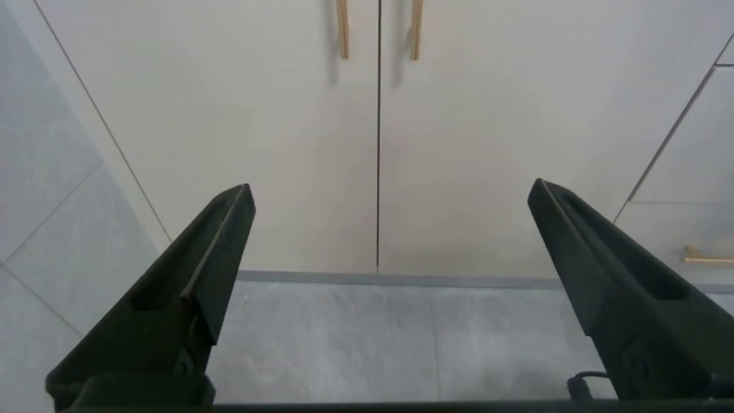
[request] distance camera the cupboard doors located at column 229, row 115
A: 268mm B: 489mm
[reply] B
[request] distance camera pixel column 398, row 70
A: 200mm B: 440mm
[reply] B
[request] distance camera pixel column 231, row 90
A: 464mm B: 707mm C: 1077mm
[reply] A
